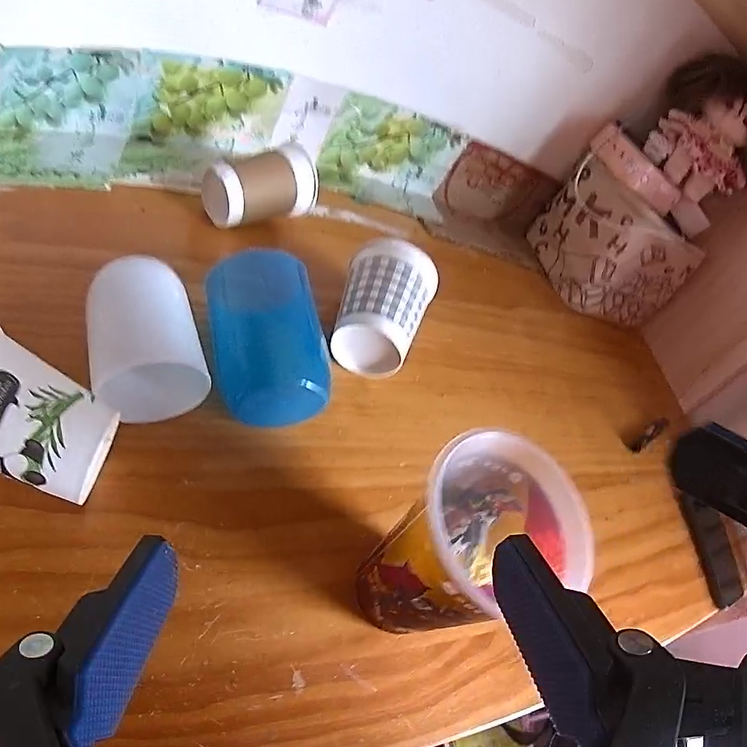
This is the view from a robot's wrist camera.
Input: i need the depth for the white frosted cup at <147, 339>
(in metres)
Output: 0.245
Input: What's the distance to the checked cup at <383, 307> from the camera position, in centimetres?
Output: 32.7
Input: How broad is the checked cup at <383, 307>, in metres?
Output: 0.059
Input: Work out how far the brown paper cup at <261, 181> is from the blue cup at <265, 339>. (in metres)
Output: 0.175
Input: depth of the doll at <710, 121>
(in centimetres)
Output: 39.5
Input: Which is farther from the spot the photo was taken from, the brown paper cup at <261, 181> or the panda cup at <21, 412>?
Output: brown paper cup
